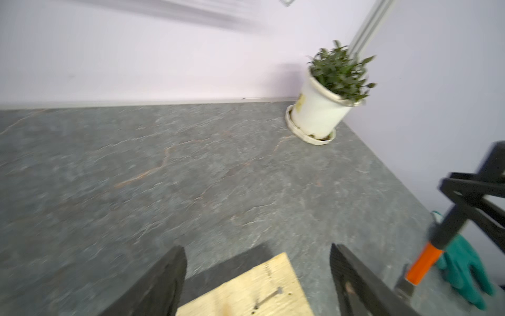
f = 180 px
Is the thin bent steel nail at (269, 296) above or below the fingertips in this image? below
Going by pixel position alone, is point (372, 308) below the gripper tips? yes
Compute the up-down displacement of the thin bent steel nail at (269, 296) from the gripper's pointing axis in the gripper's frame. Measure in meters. 0.160 down
